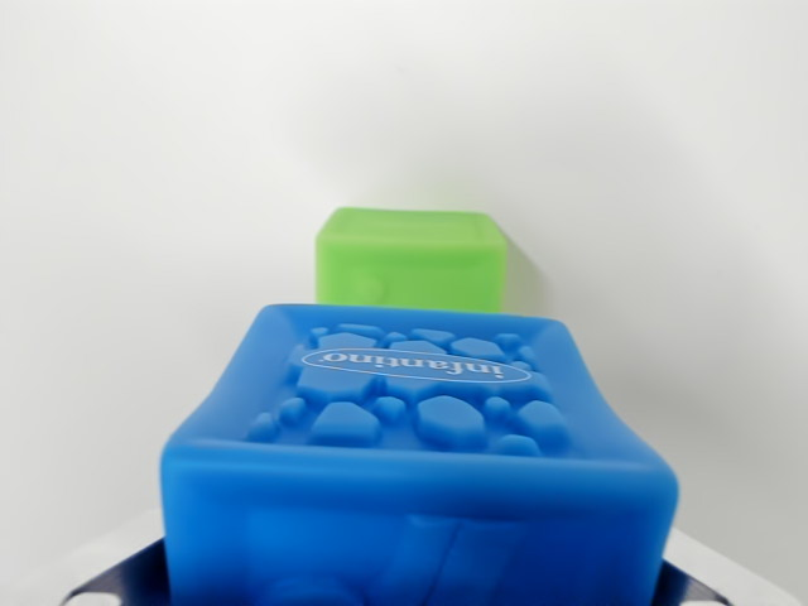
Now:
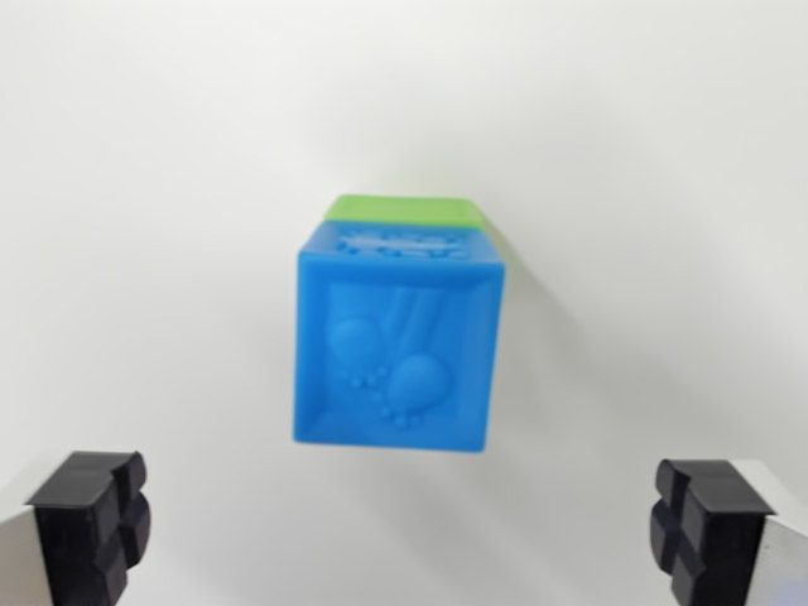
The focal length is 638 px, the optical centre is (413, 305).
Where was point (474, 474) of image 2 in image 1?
hidden
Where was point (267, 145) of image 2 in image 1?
[251, 152]
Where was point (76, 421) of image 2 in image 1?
[37, 464]
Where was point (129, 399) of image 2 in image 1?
[97, 441]
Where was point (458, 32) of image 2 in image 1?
[476, 18]
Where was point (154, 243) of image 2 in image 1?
[122, 264]
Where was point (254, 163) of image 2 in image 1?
[237, 172]
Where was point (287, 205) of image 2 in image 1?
[275, 220]
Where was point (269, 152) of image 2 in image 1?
[254, 159]
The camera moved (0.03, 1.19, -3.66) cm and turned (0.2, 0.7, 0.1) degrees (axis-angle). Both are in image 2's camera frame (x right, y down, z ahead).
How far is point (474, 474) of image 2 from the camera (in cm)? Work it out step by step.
Same point in image 1: hidden, so can't triangulate
Estimated depth ~ 29.6 cm
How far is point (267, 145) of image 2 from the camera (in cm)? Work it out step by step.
Same point in image 1: (251, 152)
Lens distortion: small
Corrected for the turn = (251, 152) rotated by (-0.2, -0.7, -0.1) degrees = (243, 154)
Shift in x = 243 - 267 = -24 px
Pixels from centre = 243 - 413 = -170 px
Depth = (focal length * move right - pixels from centre * move ahead) / shift = (638 * 0.03 - (-170) * (-3.66)) / (-24) = (19.14 - 622.2) / (-24) = -603.06 / (-24) = 25.1 cm
